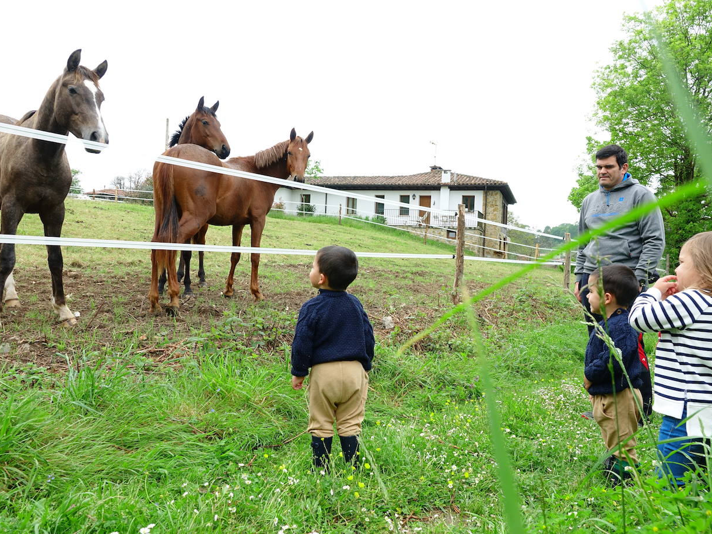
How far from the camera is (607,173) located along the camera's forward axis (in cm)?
352

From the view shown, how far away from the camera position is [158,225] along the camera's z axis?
473cm

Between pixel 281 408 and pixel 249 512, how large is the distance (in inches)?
45.2

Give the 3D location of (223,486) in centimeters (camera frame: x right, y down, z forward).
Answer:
(-60, 99, 214)

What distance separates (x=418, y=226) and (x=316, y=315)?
27.4 m

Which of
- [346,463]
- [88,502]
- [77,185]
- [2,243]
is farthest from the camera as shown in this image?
[77,185]

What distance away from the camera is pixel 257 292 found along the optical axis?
5.64 m

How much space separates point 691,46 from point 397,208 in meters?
22.2

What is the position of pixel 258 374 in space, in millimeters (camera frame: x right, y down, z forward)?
(-662, 728, 3221)

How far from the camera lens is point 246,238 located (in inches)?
580

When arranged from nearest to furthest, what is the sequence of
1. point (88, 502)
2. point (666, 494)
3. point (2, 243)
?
point (666, 494)
point (88, 502)
point (2, 243)

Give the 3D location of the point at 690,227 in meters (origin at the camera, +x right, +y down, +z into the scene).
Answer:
(10.83, -1.29, 15.11)

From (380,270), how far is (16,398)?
833cm

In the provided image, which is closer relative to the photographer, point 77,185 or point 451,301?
point 451,301

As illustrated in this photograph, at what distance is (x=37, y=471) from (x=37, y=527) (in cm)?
43

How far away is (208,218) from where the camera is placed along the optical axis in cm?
525

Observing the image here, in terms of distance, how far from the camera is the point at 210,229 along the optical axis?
1460 cm

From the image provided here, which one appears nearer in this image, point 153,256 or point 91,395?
point 91,395

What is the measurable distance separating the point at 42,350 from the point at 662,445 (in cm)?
377

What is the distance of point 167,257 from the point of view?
4.58 m

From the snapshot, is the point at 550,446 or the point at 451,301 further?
the point at 451,301

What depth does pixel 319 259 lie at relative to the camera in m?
2.61

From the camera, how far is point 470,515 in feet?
7.00
